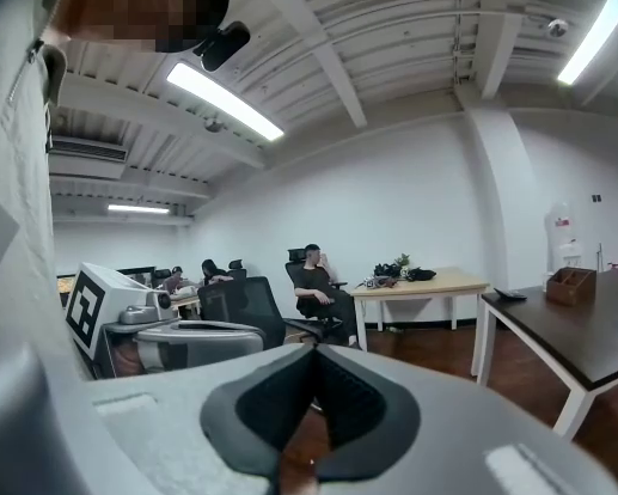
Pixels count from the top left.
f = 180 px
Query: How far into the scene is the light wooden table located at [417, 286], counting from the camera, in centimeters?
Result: 121.7 cm
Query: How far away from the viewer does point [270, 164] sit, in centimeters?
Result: 277.2 cm
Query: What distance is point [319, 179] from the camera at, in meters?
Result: 2.440 m
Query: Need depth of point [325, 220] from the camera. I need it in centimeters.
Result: 242.5 cm
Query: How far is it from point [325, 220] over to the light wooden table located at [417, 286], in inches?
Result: 58.6 in
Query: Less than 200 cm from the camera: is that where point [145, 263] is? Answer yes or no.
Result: no
